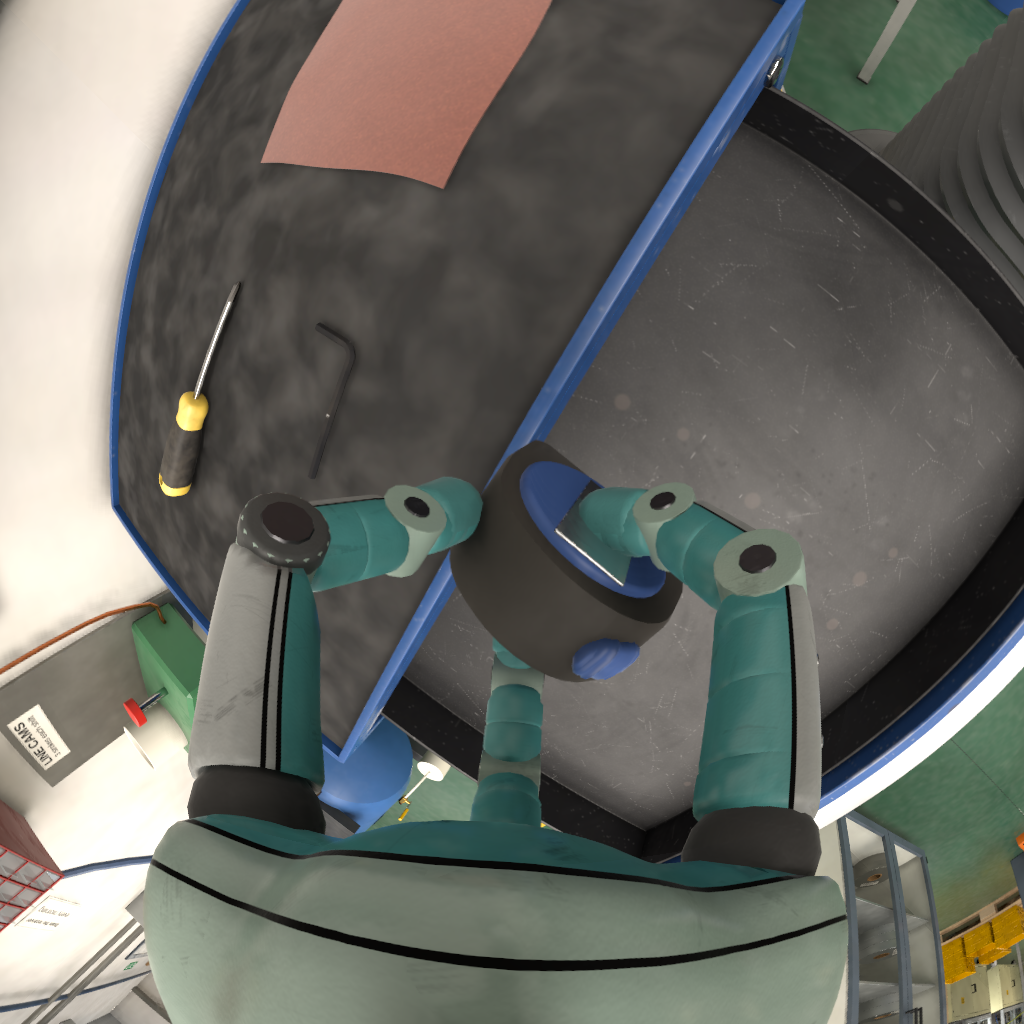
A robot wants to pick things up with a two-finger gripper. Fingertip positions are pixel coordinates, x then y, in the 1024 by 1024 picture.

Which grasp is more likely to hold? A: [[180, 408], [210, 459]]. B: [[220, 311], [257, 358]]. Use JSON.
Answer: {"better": "A", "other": "off_balance"}

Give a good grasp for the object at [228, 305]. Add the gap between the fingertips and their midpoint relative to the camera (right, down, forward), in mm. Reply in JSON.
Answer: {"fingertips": [[192, 380], [216, 409]], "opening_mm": 43, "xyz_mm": [-246, -94, 294]}

